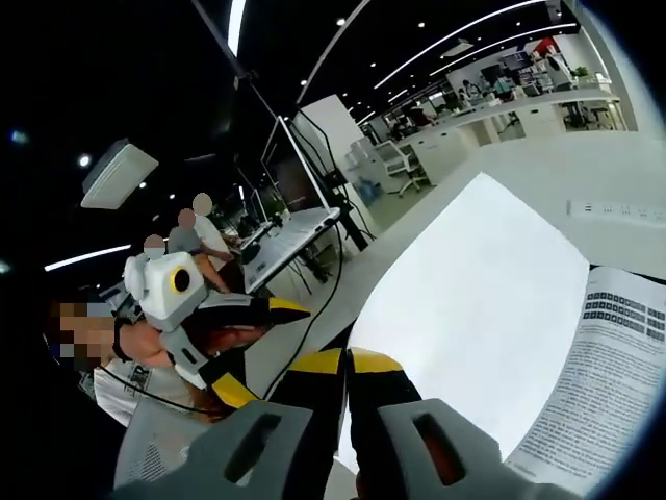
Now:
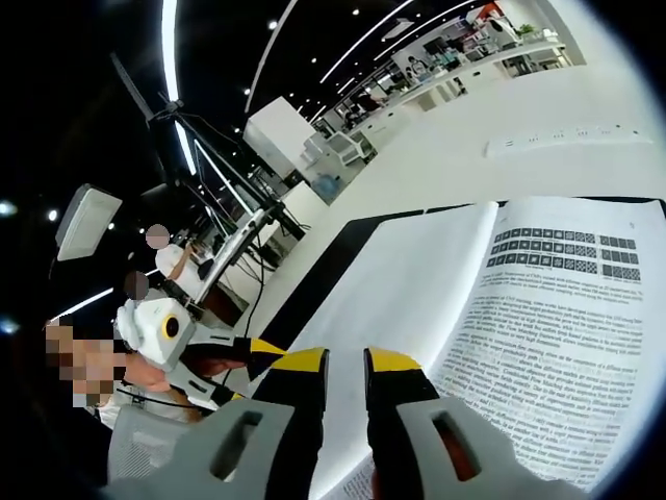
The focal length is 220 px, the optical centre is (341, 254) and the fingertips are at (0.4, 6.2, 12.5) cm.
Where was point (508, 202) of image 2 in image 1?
[596, 266]
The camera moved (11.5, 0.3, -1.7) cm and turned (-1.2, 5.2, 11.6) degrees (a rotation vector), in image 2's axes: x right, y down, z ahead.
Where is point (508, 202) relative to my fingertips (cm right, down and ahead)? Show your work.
In image 1: (596, 266)
Lens distortion: too large to triangulate
Depth by eye ≈ 15.3 cm
Right of the camera ≈ 15.1 cm
Down from the camera ≈ -4.7 cm
Offset = (right, down, depth) - fingertips = (15.1, -4.7, 15.3) - (0.4, 6.2, 12.5) = (14.7, -10.9, 2.8) cm
Between the fingers? no
